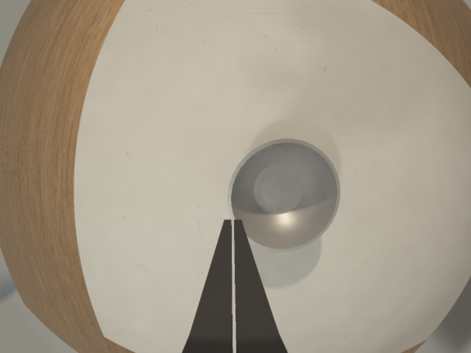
(1) From the fingertips, how far forward (along the gripper axis) is the point at [312, 149]? [centimeters]
Solution: 7.0
(2) Relative to the gripper's current aim, how far over and up or down is the point at [318, 20]? [centimeters]
Solution: right: 10.1, then up: 15.8
(3) Looking at the image, how far left or right of the fingertips is the bowl at [284, 195]? [centimeters]
Solution: right: 5.0
(4) Is the tool tip left of the point at [312, 149]?
Solution: Yep
(5) What left-right and up-down translation of the end effector aligns it with the point at [343, 7], leaving depth alone? [centimeters]
Solution: right: 14.5, then up: 19.5
(6) Please tell me if, in the camera image, the end effector must shift up or down to be aimed at the point at [312, 149].
Solution: up
